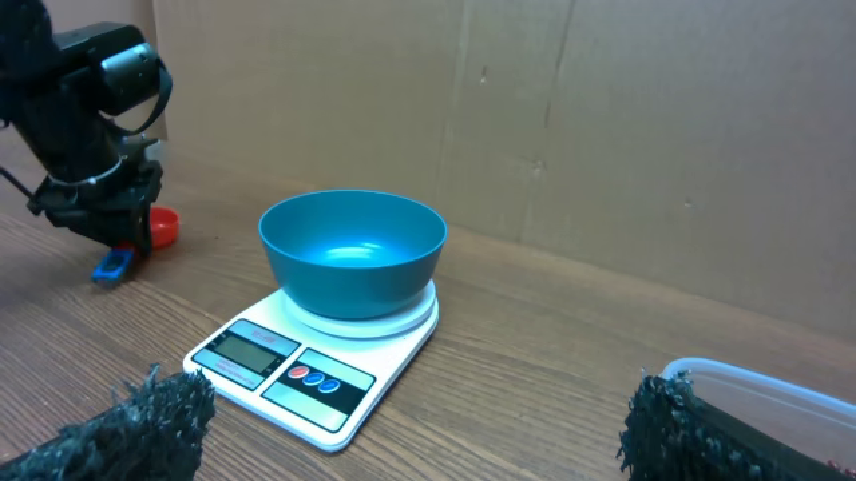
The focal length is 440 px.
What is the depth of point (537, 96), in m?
0.57
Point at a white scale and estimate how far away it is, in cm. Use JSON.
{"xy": [308, 368], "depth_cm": 33.7}
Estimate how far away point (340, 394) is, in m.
0.32
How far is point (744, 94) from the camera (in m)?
0.47
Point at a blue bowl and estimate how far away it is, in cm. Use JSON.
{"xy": [352, 241], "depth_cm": 47.2}
